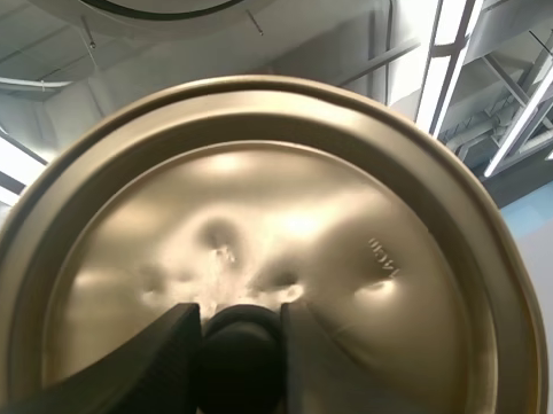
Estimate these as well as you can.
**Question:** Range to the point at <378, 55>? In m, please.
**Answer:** I'd estimate 1.19 metres.

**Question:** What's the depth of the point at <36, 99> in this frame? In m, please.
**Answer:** Somewhere near 1.26 metres.

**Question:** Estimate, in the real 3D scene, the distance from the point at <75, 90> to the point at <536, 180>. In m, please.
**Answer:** That's roughly 2.02 metres.

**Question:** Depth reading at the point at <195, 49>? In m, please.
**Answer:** 1.14 metres or so.

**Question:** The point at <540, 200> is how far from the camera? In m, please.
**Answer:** Approximately 2.16 metres.

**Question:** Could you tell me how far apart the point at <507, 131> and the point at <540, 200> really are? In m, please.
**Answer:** I'd say 0.76 metres.

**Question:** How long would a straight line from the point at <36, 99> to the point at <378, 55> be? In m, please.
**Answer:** It comes to 0.95 metres.

